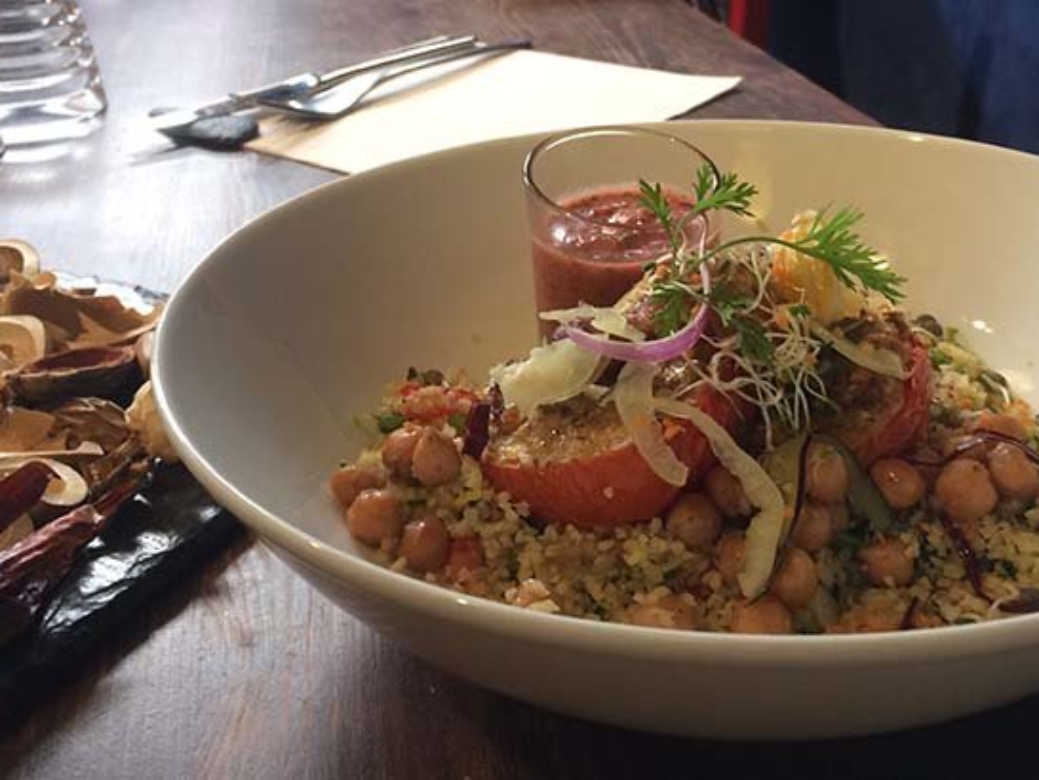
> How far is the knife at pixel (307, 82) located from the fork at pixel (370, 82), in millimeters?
37 mm
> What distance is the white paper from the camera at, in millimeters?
881 mm
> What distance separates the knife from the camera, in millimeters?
880 mm
